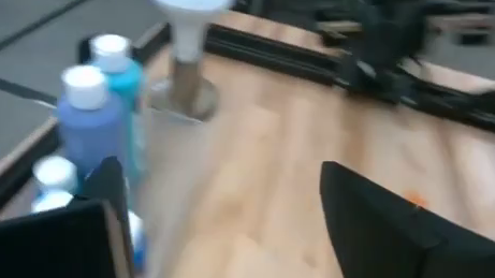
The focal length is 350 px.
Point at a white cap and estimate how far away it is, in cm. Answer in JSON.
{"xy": [83, 78], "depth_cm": 24.5}
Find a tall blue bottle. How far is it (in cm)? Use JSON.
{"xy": [90, 111], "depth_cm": 25.5}
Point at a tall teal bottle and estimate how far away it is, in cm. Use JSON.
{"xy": [112, 46], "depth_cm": 28.3}
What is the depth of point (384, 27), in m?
0.356
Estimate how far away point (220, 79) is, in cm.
55.1
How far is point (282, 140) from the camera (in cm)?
46.7
